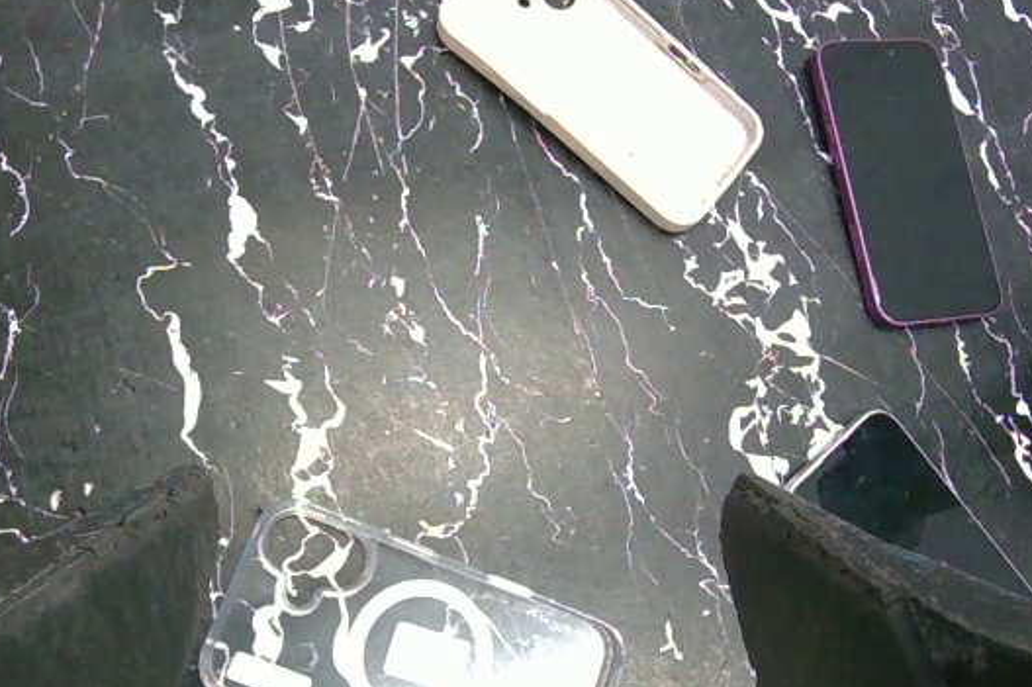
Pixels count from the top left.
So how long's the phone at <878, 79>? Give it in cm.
14.6

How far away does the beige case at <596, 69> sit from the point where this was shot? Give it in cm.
39.0

